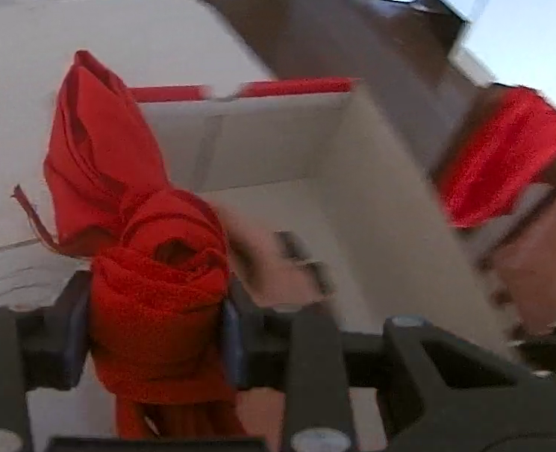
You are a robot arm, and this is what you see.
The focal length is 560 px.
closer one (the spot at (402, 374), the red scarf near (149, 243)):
the spot at (402, 374)
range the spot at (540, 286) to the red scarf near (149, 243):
56 centimeters
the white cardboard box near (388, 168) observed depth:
33 centimeters
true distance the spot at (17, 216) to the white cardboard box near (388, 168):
24 centimeters
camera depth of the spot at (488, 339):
27 centimeters
